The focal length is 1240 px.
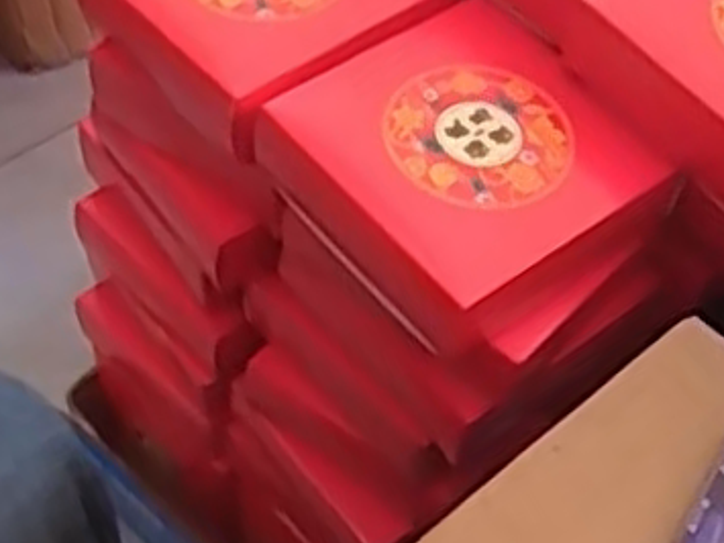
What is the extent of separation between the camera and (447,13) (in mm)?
572

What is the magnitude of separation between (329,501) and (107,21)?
0.289 meters

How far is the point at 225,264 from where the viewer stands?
60.5 centimetres

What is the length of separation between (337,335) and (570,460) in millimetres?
218

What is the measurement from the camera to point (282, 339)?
0.641 meters

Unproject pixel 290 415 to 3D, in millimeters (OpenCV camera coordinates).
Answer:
(-39, 79, 671)

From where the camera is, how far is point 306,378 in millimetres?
653

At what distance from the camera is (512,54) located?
558 mm

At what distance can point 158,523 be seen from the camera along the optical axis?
76.7 centimetres

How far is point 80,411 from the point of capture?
0.815 metres

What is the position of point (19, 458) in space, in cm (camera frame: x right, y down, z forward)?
(-11.8, 6.4, 42.0)

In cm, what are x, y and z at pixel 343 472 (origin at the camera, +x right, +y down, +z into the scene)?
(-1.0, 11.2, 68.2)

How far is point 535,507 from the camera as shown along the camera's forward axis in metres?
0.416

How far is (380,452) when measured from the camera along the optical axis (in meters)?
0.663

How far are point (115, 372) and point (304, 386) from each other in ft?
0.652
